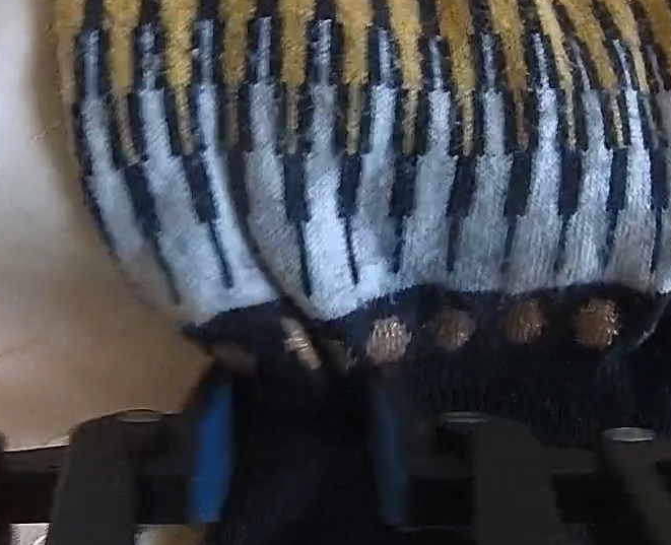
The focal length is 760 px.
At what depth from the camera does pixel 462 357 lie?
0.148 meters

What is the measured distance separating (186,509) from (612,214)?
0.334 feet

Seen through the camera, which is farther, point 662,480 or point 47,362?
point 47,362

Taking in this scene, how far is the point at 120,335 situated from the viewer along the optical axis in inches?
6.12

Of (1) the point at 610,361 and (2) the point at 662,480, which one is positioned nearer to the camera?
(2) the point at 662,480

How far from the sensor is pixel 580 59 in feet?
0.490

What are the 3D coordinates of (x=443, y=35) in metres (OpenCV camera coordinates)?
(0.022, -0.048, 0.148)

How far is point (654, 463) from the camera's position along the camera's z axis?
0.288 ft

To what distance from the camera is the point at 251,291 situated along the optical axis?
14.1 centimetres

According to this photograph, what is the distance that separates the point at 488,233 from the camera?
0.476ft

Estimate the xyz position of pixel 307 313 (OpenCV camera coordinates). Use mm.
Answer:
(-5, 8, 141)

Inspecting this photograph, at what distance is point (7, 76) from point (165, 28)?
0.039 metres

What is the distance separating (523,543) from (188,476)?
0.136 feet

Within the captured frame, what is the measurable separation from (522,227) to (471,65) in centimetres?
3.4

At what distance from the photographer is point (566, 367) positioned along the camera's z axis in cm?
15.0

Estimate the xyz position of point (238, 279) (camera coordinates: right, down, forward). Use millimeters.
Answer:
(-18, 1, 140)

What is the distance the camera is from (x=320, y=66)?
0.468 feet

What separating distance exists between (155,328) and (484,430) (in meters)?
0.082

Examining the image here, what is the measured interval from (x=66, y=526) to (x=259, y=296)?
0.235 feet

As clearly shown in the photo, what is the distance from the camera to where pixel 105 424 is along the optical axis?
9.8 centimetres

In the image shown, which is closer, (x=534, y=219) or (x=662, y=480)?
(x=662, y=480)
